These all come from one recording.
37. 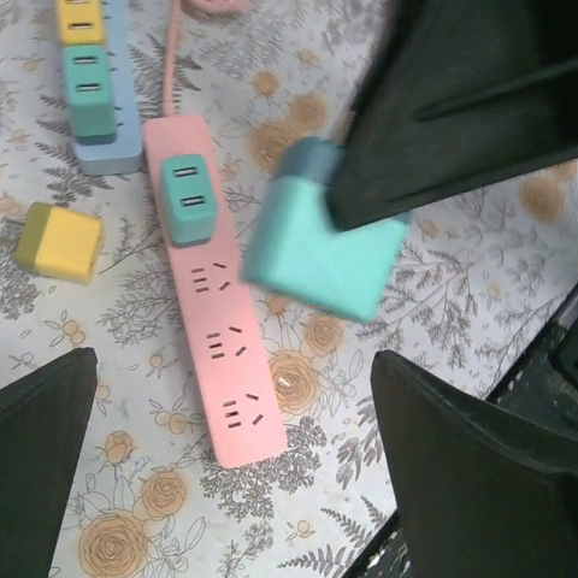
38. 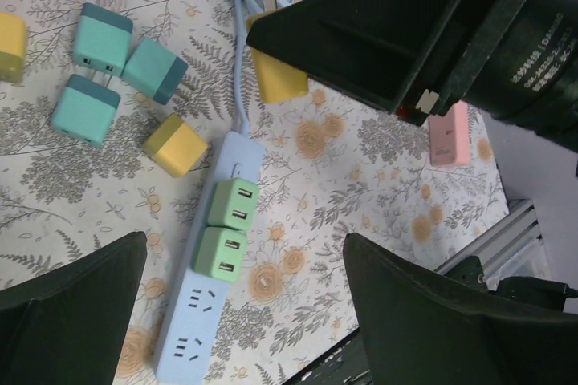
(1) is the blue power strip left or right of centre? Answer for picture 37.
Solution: left
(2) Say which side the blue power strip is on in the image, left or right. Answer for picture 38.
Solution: left
